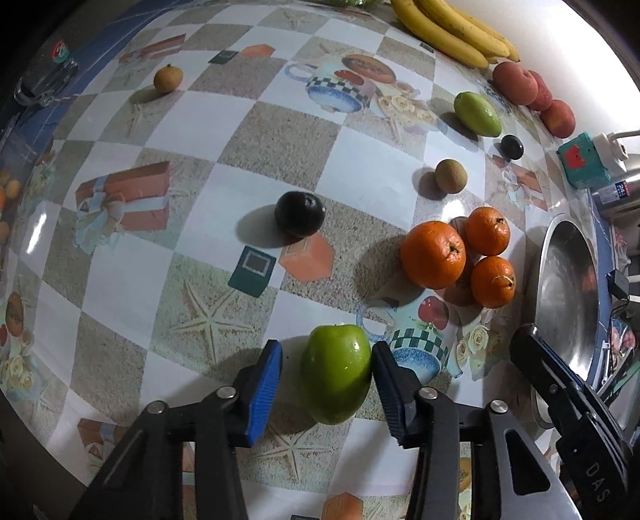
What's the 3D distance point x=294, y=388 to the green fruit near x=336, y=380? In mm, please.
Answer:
40 millimetres
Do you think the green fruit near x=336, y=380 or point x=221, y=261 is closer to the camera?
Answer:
The green fruit near x=336, y=380
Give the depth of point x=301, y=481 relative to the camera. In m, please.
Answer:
0.124 metres
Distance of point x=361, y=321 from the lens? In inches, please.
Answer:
5.6 inches
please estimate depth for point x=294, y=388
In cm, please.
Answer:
13.2 centimetres
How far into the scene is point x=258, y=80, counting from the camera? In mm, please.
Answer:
142 millimetres
